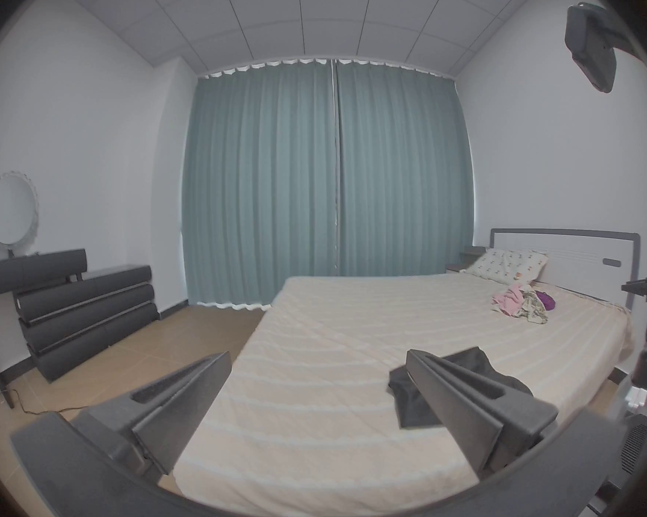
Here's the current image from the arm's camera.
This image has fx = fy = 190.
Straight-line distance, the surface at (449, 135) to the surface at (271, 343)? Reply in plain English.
From the surface at (449, 135) to the surface at (271, 343) it is 265.0 cm.

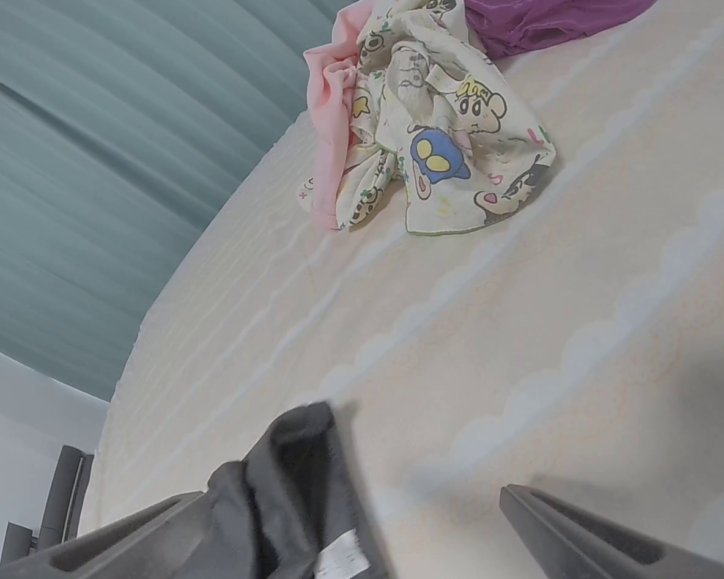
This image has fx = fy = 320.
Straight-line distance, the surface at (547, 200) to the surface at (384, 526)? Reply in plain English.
From the surface at (547, 200) to the surface at (384, 526) it is 18.0 cm.

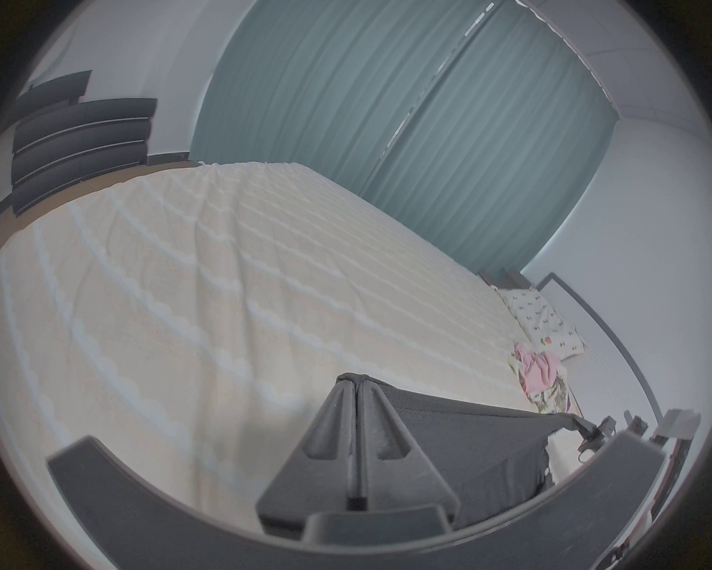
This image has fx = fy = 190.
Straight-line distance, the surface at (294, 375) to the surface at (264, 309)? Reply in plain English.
From the surface at (294, 375) to the surface at (264, 309) it is 8.5 cm.

